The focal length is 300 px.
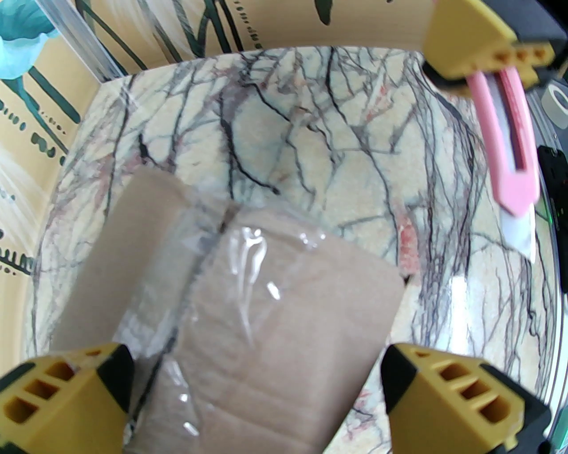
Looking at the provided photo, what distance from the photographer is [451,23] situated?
6.8 centimetres

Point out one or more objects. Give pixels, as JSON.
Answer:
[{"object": "express box", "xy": [275, 318]}]

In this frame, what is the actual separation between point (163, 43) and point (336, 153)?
15.36 inches

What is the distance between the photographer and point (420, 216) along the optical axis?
0.257m

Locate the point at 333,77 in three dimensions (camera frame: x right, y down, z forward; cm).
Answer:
(9.8, -18.2, 34.4)

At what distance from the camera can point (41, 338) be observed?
0.980 ft

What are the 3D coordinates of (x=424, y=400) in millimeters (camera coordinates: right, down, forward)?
(48, 52, 60)

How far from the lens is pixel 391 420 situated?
0.076 meters

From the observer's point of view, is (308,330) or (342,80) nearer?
(308,330)

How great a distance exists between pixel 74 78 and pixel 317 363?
592 mm

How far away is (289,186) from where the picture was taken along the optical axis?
0.982 ft

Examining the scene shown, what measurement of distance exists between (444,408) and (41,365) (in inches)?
4.48

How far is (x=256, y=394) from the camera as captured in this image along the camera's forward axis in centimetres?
8.1

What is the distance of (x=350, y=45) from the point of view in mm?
412

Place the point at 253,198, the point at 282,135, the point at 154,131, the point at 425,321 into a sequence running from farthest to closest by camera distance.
the point at 154,131 → the point at 282,135 → the point at 253,198 → the point at 425,321

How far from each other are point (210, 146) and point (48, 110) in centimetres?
32.6

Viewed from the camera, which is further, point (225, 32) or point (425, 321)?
point (225, 32)

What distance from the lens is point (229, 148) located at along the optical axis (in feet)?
1.096
